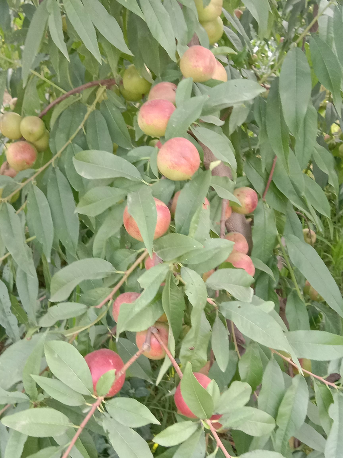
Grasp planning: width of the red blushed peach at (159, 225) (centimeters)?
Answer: Approx. 4.9 centimeters
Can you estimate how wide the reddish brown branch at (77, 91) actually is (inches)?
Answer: Approx. 0.4 inches
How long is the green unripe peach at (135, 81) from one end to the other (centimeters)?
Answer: Approx. 4.6 centimeters
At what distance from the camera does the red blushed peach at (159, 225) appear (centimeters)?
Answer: Approx. 46.1 centimeters
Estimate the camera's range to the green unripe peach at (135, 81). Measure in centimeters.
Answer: Approx. 66.2 centimeters
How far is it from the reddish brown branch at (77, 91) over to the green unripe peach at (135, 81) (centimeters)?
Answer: Approx. 9.3 centimeters
